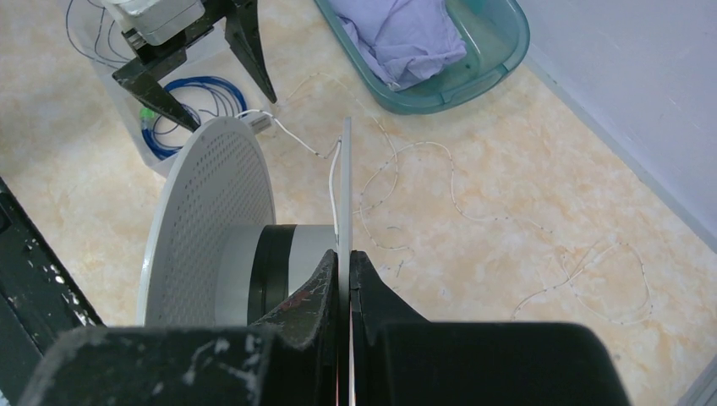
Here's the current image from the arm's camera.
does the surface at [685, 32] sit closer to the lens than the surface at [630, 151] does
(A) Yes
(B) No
A
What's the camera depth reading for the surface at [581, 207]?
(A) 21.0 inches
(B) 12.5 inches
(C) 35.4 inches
A
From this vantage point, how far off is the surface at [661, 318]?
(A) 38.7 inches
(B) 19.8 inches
B
